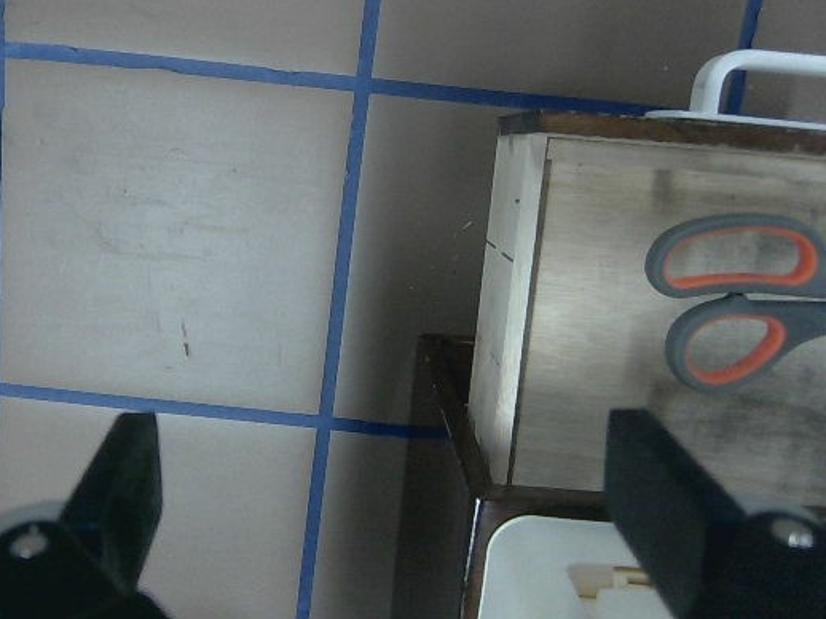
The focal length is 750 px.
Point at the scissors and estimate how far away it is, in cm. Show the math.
Pixel: (791, 324)
Edges: (725, 215), (762, 372)
Size in pixels = sqrt((762 - 725)^2 + (372 - 215)^2) = 161 px
Real size: about 8.4 cm
Depth = focal length * real size / size in pixels = 750 * 8.4 / 161 = 39.1 cm
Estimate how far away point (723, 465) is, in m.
0.388
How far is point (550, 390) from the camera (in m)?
0.385
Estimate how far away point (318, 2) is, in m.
0.474
